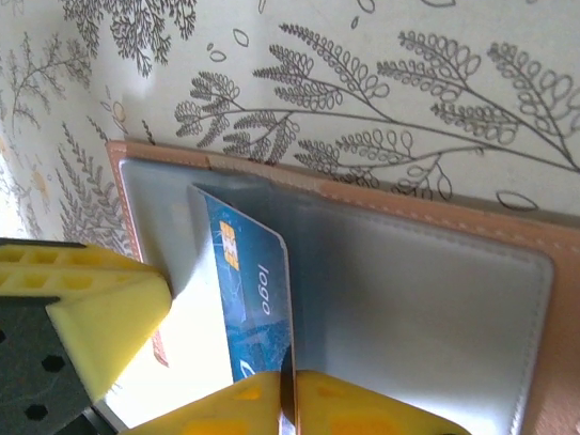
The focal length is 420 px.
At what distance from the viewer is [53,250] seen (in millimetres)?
148

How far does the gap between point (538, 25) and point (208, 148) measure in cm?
8.7

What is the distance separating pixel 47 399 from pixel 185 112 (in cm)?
9.4

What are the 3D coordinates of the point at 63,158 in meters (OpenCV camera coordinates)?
(-0.113, -0.029, 0.206)

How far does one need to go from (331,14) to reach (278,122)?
0.091ft

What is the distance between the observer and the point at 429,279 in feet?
0.28

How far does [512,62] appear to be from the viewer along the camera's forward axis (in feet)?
0.21

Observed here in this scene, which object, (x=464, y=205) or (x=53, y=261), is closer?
(x=464, y=205)

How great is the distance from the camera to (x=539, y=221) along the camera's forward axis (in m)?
0.07

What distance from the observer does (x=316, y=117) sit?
94 millimetres

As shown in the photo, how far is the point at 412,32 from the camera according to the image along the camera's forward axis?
7.4cm

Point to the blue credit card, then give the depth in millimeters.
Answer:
(254, 297), 109 millimeters

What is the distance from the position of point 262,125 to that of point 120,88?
0.07m

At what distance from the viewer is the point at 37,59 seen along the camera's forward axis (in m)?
0.18

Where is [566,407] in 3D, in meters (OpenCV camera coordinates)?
(0.051, 0.035, 0.075)

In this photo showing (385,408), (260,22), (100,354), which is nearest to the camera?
(385,408)

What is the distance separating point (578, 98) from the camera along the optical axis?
61 mm
